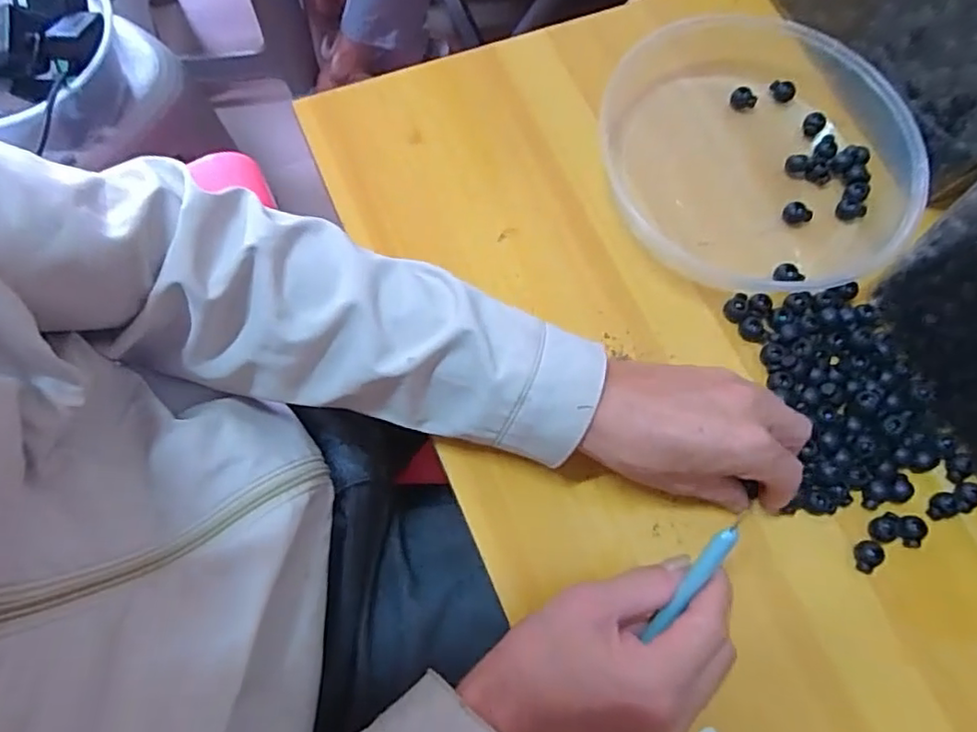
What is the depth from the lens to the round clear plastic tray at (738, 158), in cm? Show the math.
Edge pixels: (601, 152), (928, 154)
True size parallel to the image plane ≈ 24.2 cm
Size in the image = √((928 - 601)² + (154 - 152)²) = 327 px
Focal length ≈ 610 px
Depth = focal length · true size / size in the image = 610 · 24.2 / 327 = 45.1 cm
